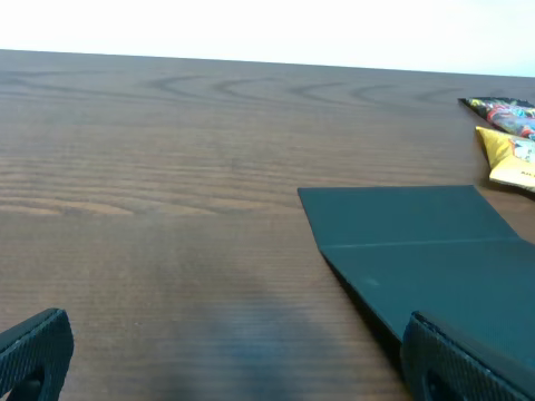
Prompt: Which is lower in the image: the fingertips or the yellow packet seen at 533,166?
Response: the fingertips

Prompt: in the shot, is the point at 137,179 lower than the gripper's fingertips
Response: no

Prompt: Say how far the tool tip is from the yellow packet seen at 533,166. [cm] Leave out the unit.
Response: 42

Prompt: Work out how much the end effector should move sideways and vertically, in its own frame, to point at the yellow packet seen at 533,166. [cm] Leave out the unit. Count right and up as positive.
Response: 31, -6

